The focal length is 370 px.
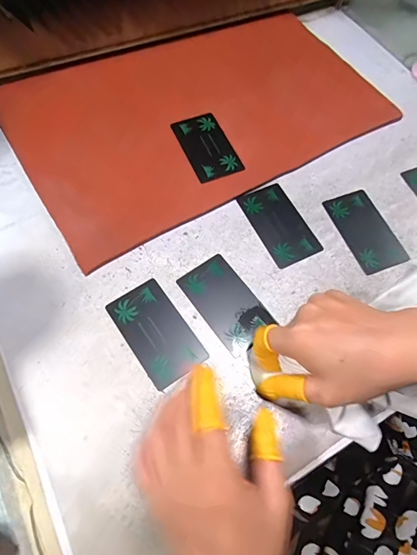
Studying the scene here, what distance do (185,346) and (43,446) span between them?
0.126 metres

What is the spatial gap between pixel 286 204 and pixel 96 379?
237mm

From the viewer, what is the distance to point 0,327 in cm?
30.4

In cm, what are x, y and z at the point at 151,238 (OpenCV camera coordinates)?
(-5.3, -3.7, 34.6)

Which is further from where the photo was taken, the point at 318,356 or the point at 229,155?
the point at 229,155

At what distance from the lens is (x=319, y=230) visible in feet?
1.166

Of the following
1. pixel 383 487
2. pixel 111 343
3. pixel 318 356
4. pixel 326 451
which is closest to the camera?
pixel 318 356

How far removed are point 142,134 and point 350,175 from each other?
0.730 ft

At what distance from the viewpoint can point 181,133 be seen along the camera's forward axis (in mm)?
392

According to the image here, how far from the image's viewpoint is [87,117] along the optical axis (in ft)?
1.293

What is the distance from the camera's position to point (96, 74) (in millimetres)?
416

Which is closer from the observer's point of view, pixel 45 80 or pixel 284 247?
pixel 284 247

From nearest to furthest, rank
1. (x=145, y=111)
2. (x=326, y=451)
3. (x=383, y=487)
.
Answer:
(x=326, y=451) < (x=383, y=487) < (x=145, y=111)

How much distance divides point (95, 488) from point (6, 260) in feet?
0.676

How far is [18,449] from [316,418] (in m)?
0.221

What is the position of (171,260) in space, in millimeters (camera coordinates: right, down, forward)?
(-34, -15, 337)

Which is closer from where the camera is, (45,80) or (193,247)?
(193,247)

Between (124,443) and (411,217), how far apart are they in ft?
1.090

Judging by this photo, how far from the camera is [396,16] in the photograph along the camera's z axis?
1.681 ft

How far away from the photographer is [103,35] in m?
0.409

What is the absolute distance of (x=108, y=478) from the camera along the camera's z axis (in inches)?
10.24

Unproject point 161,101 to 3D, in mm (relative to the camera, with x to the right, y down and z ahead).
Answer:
(-52, -195, 408)

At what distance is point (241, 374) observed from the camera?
0.967 ft
